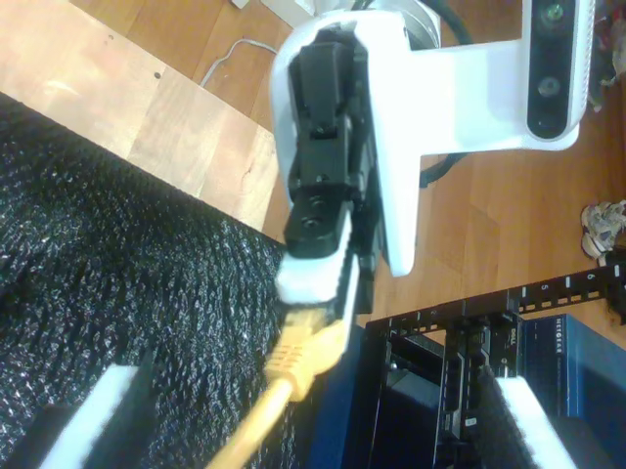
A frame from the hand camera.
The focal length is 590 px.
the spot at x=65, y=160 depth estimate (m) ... 0.495
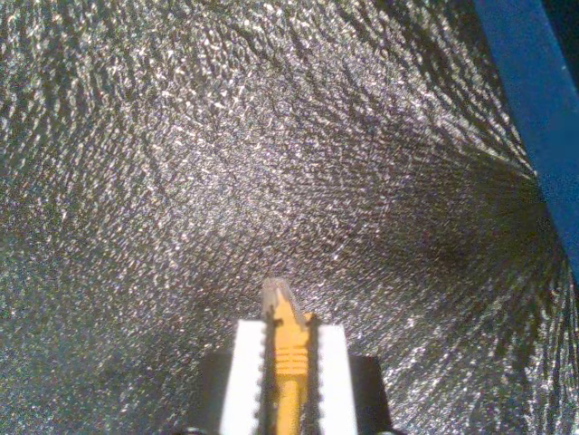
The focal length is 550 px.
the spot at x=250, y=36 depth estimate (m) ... 0.389
